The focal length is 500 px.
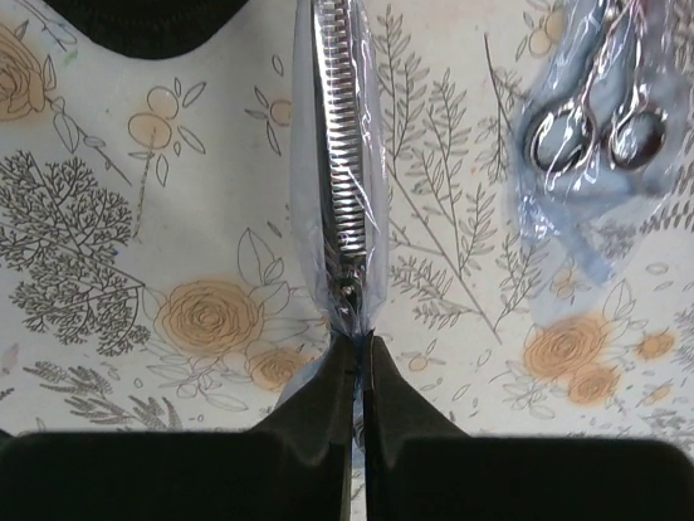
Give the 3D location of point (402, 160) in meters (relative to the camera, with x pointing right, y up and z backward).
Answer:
(0.020, 0.035, -0.176)

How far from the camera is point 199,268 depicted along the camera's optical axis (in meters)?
0.187

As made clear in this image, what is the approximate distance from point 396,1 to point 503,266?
11.2 cm

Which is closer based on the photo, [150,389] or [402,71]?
[402,71]

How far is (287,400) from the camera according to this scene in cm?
9.3

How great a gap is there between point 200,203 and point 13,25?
6.9 centimetres

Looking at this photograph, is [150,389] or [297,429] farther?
[150,389]

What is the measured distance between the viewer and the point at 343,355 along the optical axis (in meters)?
0.122

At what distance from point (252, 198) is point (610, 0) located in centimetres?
13.4

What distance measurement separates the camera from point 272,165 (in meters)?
0.170

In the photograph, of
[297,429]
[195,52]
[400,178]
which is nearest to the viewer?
[297,429]

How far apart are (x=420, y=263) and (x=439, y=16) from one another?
0.090m

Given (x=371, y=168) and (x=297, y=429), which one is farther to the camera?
(x=371, y=168)

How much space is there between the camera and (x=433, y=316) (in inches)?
8.60

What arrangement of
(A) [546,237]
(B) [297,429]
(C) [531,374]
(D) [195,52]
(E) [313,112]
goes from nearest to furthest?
(B) [297,429] → (E) [313,112] → (D) [195,52] → (A) [546,237] → (C) [531,374]

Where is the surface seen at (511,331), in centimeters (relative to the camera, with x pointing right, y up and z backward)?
(7.8, -3.4, -23.1)

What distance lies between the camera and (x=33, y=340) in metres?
0.193

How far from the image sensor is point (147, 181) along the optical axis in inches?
6.56

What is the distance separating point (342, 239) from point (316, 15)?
53 mm

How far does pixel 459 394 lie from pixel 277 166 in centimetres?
15.2

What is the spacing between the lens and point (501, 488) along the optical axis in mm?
31

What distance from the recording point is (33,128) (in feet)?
0.501

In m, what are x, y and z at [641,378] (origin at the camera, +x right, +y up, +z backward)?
(0.167, -0.066, -0.268)
